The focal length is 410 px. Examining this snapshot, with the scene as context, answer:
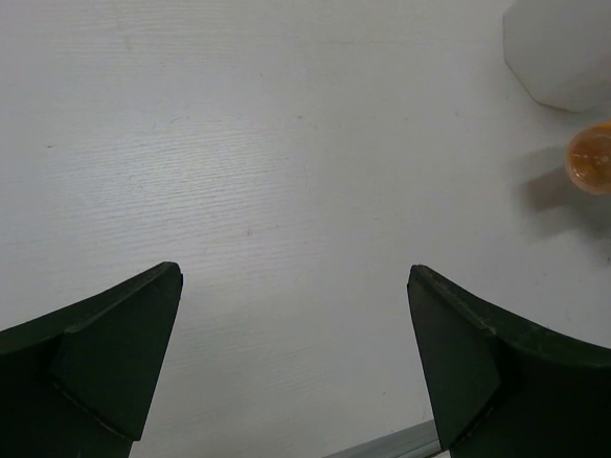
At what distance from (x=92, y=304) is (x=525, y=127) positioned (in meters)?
0.50

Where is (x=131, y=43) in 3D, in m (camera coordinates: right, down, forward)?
(-0.150, -0.160, 0.351)

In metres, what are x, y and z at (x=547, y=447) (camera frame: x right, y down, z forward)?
(0.039, 0.035, 0.066)

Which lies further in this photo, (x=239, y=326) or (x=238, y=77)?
(x=238, y=77)

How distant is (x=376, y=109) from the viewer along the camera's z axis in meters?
0.41

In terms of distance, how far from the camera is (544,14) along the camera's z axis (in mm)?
419

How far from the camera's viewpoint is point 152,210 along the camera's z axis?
33.7 cm

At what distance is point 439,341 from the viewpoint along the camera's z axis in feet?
0.38

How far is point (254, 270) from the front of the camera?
355 mm

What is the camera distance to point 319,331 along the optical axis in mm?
364

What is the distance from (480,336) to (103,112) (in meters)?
0.34

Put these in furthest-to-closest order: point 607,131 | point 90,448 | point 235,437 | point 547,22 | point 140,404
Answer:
1. point 547,22
2. point 607,131
3. point 235,437
4. point 140,404
5. point 90,448

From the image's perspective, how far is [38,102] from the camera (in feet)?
1.06

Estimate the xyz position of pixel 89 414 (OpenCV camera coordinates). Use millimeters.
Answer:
(-48, 41, 91)

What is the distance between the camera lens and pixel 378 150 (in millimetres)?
409

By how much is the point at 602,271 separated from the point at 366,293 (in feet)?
1.00

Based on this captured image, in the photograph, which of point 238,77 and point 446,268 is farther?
point 446,268

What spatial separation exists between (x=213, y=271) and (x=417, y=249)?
19.8cm

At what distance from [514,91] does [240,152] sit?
33.4 cm

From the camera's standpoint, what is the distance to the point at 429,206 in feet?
1.37

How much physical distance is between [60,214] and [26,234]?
0.03 meters

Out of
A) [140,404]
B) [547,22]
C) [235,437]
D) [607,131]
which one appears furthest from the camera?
[547,22]

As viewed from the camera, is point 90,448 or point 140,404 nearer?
point 90,448
